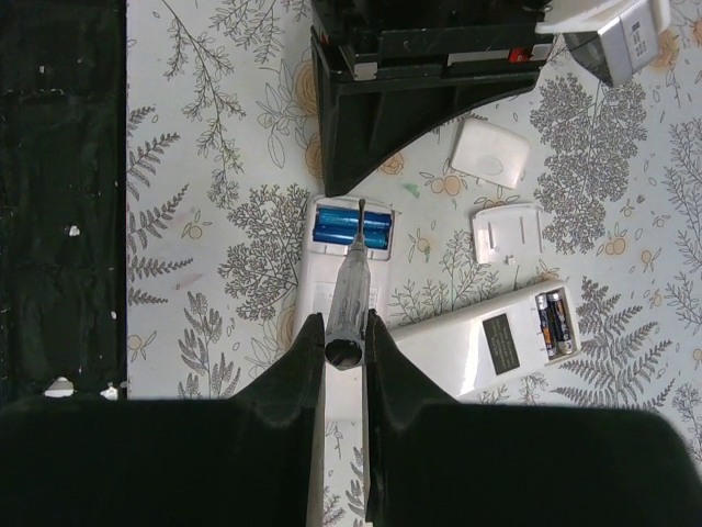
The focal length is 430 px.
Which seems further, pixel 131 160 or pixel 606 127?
pixel 606 127

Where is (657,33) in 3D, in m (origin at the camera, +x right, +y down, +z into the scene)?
(0.143, -0.110, 0.200)

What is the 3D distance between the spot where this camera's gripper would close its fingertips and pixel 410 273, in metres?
0.134

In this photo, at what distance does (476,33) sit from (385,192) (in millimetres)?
115

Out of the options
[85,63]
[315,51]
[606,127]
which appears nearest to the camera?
[315,51]

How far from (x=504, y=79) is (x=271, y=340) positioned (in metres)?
0.188

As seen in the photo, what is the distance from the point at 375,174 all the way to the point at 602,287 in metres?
0.180

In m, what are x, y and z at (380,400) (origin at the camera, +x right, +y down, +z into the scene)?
(0.005, 0.024, 0.078)

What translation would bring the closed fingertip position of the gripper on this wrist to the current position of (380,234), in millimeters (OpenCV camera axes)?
(18, -39, 109)

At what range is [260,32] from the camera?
0.251 metres

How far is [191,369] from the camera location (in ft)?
0.839

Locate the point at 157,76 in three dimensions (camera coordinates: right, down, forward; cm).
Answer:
(-11.0, -10.9, 24.3)

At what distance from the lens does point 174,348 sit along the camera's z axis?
9.98 inches

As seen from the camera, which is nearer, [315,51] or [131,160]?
[315,51]

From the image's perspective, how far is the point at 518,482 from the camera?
0.030 meters

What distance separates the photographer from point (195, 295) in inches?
10.00

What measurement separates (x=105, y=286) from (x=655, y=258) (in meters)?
0.367

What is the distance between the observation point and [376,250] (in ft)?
0.859

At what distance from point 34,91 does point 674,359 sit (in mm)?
452

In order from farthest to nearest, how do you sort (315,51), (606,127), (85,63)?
(606,127)
(85,63)
(315,51)

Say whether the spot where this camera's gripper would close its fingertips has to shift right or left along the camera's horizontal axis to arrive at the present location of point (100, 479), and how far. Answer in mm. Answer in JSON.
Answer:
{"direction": "left", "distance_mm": 17}

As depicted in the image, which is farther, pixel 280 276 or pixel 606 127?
pixel 606 127

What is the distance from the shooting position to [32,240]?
0.239 meters

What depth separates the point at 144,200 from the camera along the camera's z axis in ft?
0.806

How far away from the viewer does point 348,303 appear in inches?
5.40

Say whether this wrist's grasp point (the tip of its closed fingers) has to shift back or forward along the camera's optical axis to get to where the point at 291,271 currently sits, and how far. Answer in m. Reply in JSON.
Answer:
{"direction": "forward", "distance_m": 0.114}

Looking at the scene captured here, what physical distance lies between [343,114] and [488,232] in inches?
5.15
